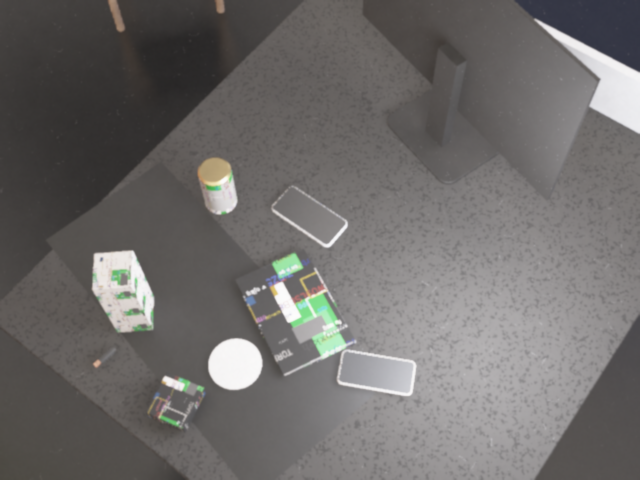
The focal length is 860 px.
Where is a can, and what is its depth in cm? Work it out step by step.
Pixel: (217, 185)
Opposite edges: (202, 189), (232, 182)
Span in the image = √((232 − 202)² + (189 − 182)²) = 31 px
True span ≈ 6.2 cm
Distance = focal length × true span ÷ span in the image = 860 × 6.2 ÷ 31 = 172.0 cm
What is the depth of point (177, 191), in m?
1.824
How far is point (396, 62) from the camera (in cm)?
198.0
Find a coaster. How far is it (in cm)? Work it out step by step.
Pixel: (235, 364)
Opposite edges: (212, 375), (258, 352)
Span in the image = √((258 − 212)² + (375 − 352)²) = 51 px
True span ≈ 9.6 cm
Distance = focal length × true span ÷ span in the image = 860 × 9.6 ÷ 51 = 161.9 cm
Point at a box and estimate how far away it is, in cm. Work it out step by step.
Pixel: (176, 402)
Opposite edges: (165, 423), (186, 380)
Span in the image = √((186 − 165)² + (423 − 380)²) = 48 px
True span ≈ 8.6 cm
Distance = focal length × true span ÷ span in the image = 860 × 8.6 ÷ 48 = 154.1 cm
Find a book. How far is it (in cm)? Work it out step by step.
Pixel: (294, 312)
Opposite edges: (260, 328), (328, 294)
Span in the image = √((328 − 260)² + (328 − 294)²) = 76 px
True span ≈ 14.9 cm
Distance = focal length × true span ÷ span in the image = 860 × 14.9 ÷ 76 = 168.6 cm
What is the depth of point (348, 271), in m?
1.729
